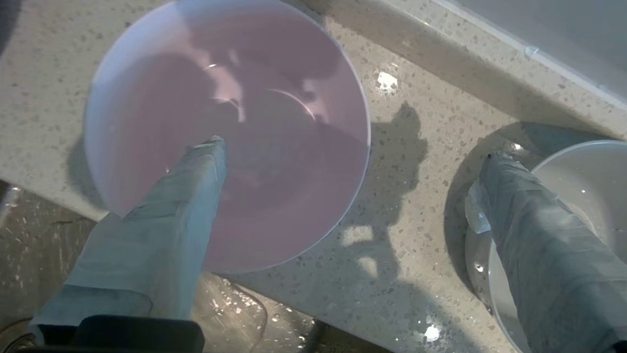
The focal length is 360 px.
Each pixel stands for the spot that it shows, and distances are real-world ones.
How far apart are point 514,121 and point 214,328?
14.73 inches

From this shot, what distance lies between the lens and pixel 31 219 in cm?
40.8

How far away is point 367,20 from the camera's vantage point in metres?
0.194

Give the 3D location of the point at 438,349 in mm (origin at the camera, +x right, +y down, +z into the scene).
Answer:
(78, 108, 221)

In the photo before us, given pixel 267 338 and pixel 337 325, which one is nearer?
pixel 337 325

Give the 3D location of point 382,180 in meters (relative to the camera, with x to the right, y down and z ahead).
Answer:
(0.042, 0.002, 0.217)

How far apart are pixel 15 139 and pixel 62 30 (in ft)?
0.225

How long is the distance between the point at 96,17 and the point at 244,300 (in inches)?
12.36

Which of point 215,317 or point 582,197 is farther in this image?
point 215,317

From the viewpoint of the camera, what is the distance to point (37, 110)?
208mm

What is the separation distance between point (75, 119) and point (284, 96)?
0.122 metres

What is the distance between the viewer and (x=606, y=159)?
7.35 inches

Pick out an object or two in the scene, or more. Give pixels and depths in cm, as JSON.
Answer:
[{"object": "speckled counter", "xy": [406, 143], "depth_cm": 21.5}, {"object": "pale pink round bowl", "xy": [228, 126], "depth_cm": 21.0}]

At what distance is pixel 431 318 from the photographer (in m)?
0.220

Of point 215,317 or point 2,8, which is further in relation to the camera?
point 215,317

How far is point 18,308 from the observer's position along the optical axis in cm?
40.4

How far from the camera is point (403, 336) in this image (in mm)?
221

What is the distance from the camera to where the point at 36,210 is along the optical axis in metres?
0.411
